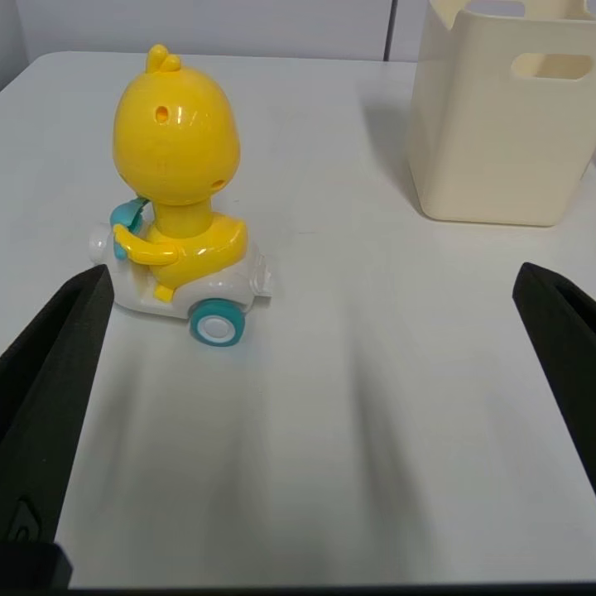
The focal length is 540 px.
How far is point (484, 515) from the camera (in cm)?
19.6
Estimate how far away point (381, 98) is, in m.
0.504
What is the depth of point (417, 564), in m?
0.182
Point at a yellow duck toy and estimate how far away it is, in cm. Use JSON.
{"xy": [175, 122], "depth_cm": 19.9}
